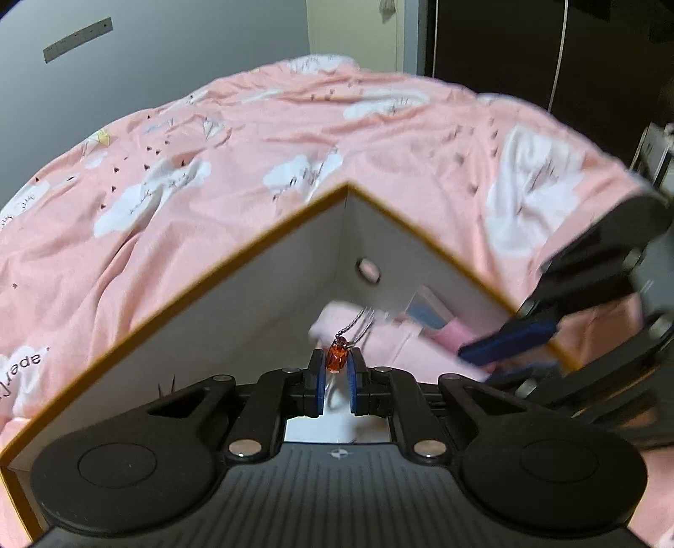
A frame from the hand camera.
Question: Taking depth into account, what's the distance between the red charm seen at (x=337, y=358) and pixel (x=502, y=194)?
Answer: 0.249 meters.

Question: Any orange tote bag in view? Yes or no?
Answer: No.

